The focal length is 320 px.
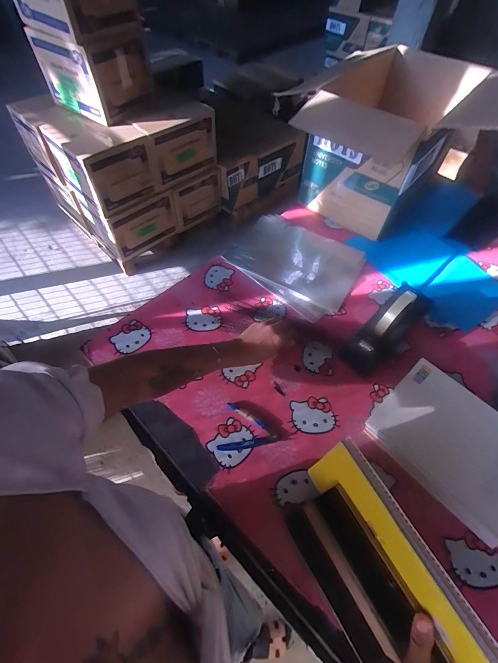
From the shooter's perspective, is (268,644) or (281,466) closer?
(281,466)

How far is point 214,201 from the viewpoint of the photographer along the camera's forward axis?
210.6 centimetres

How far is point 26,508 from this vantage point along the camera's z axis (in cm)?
20.1

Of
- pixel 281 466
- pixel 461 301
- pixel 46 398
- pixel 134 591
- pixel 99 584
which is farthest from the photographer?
pixel 461 301

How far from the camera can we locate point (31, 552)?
0.19 m

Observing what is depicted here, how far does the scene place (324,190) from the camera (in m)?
0.91

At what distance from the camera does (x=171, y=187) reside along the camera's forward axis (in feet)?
5.93

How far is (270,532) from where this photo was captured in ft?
1.65

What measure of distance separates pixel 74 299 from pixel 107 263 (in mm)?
367

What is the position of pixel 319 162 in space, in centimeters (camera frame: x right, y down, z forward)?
(18.9, -45.4, 85.1)

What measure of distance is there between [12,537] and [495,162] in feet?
5.20

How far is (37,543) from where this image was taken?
0.633 ft

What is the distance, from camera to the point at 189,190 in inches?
75.06

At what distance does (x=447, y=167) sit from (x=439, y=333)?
60.15 inches

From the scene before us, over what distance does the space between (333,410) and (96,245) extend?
6.634ft

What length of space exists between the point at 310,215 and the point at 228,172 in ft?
4.29

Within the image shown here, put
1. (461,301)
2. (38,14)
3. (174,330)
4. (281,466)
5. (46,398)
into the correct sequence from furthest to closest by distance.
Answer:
(38,14) > (461,301) > (174,330) > (281,466) > (46,398)

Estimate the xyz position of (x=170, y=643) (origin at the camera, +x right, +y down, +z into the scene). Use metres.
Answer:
(-0.060, 0.239, 0.243)

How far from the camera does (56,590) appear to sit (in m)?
0.18

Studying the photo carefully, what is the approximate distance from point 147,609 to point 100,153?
1.71m

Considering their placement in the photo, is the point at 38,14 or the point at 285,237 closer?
the point at 285,237

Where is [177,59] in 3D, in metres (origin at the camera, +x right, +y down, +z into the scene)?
(-0.486, -1.840, 2.149)

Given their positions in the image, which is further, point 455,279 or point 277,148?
point 277,148
